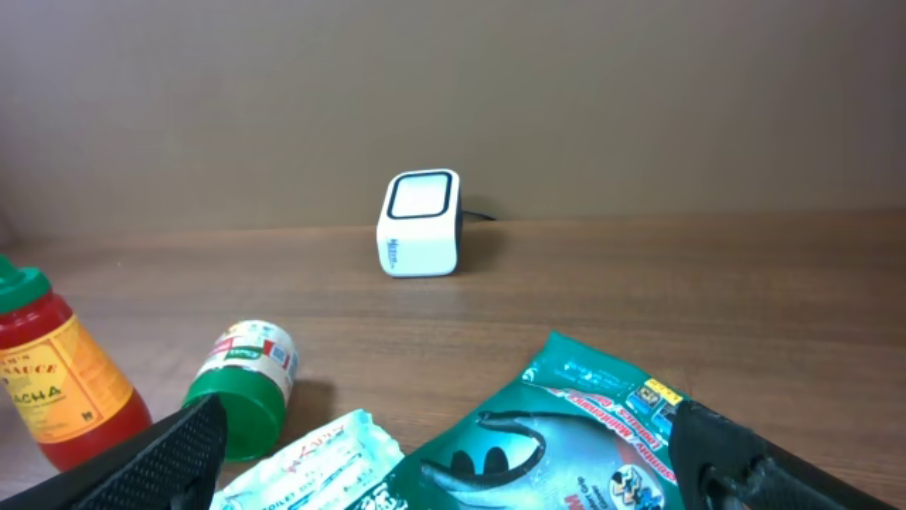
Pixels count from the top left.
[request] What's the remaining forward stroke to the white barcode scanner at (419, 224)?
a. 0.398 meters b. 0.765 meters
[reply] a
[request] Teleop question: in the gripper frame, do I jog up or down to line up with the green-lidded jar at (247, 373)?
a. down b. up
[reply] a
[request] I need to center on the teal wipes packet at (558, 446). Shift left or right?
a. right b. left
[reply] a
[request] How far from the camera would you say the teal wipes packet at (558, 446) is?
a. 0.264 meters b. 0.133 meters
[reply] a
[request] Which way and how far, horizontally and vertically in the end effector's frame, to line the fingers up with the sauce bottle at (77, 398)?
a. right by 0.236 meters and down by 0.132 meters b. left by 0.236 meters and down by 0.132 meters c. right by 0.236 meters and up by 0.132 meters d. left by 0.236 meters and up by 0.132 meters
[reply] b
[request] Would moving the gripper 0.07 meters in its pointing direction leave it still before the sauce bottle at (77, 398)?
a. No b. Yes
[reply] b
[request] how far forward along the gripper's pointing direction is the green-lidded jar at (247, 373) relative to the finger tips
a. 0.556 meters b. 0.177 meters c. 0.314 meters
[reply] b
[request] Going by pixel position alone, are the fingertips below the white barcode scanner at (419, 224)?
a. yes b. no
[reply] a
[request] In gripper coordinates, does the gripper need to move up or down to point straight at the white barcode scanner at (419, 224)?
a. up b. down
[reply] b
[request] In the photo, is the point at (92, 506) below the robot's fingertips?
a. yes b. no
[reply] a
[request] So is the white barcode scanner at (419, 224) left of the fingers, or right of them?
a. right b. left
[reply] b
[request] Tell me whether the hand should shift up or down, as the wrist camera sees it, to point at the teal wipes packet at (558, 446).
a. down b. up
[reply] a
